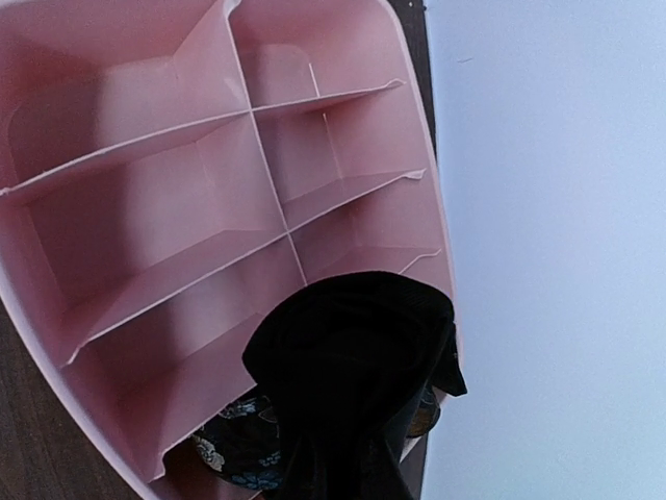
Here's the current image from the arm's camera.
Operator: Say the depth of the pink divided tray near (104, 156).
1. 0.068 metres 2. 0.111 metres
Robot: 2. 0.111 metres
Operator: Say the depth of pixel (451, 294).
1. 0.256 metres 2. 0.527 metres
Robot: 1. 0.256 metres
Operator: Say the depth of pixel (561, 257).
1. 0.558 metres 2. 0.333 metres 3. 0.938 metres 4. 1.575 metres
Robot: 2. 0.333 metres
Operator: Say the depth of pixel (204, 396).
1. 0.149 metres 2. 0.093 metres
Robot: 1. 0.149 metres
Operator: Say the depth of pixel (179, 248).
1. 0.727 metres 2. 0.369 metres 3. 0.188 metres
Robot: 3. 0.188 metres
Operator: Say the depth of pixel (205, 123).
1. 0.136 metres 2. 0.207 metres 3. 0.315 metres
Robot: 1. 0.136 metres
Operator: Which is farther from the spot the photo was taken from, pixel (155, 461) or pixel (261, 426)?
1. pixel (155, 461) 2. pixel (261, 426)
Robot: 2. pixel (261, 426)
